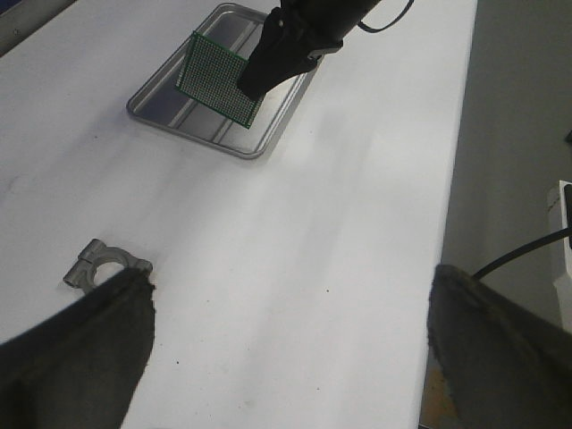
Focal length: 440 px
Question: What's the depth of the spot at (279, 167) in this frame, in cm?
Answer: 42.2

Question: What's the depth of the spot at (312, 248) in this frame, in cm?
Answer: 37.0

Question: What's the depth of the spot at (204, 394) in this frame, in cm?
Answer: 29.2

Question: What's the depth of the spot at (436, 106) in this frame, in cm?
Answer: 50.8

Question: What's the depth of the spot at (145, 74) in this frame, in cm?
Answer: 47.8

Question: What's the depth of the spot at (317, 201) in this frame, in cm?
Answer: 40.2

